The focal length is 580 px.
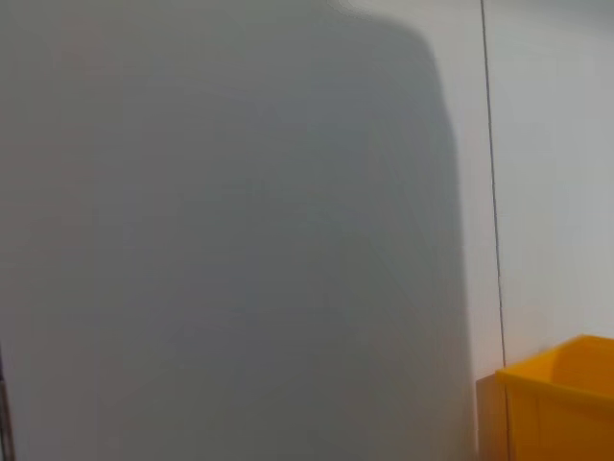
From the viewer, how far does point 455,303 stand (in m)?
0.477

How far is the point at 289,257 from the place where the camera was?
1.213 ft

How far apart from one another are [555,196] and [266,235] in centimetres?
35.8

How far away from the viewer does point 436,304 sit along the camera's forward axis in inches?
18.18

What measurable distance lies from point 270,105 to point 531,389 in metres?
0.290

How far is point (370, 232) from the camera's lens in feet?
1.364

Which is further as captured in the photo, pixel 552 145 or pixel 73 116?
pixel 552 145

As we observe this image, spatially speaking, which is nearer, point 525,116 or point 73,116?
point 73,116

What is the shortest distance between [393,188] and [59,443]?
0.892ft

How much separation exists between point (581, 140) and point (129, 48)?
1.644ft

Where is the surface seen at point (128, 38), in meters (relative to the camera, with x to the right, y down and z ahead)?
(-0.090, -0.101, 0.307)

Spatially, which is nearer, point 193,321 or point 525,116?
point 193,321

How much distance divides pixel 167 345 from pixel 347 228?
14.8 cm

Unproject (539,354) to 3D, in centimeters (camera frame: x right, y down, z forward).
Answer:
(20.7, 10.6, 51.1)

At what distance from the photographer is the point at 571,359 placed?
20.77 inches

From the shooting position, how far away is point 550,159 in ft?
1.902

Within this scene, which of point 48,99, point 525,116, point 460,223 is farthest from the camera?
point 525,116

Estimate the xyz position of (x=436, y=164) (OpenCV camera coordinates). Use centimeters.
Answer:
(10.7, -5.4, 46.3)

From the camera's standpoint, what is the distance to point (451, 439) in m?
0.471

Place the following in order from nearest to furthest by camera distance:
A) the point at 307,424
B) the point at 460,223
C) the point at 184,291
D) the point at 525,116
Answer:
the point at 184,291, the point at 307,424, the point at 460,223, the point at 525,116

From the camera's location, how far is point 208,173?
334 millimetres

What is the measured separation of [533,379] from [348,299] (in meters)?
0.163

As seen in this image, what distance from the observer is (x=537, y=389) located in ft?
1.456
